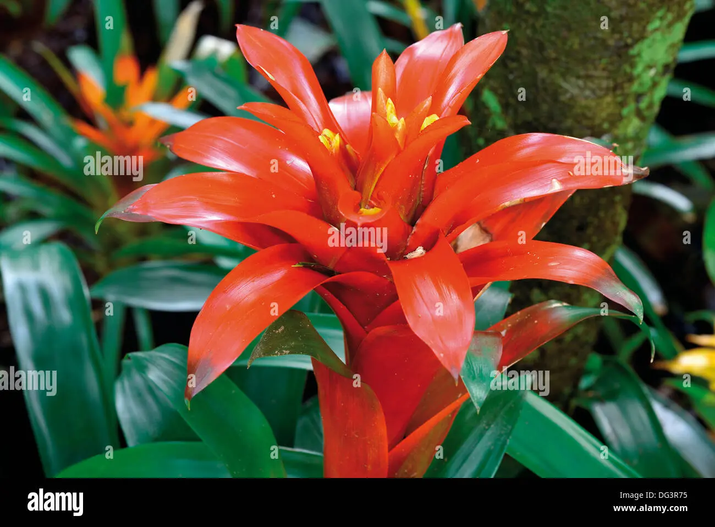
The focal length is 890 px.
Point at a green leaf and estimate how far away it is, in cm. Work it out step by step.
Pixel: (152, 462)
Endpoints: (58, 474), (219, 460)
Size in the image = sqrt((219 - 58)^2 + (474 - 460)^2) = 162 px
Actual size ≈ 6.6 cm
Distance = focal length * actual size / size in the image = 890 * 6.6 / 162 = 36.3 cm
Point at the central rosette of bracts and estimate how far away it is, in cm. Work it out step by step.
Pixel: (400, 229)
Endpoints: (171, 136), (640, 315)
Size in the image = sqrt((640 - 171)^2 + (315 - 136)^2) = 502 px
Actual size ≈ 16.4 cm
Distance = focal length * actual size / size in the image = 890 * 16.4 / 502 = 29.1 cm
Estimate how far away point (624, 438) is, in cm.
46.7
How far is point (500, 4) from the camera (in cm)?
41.6
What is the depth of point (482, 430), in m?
0.349
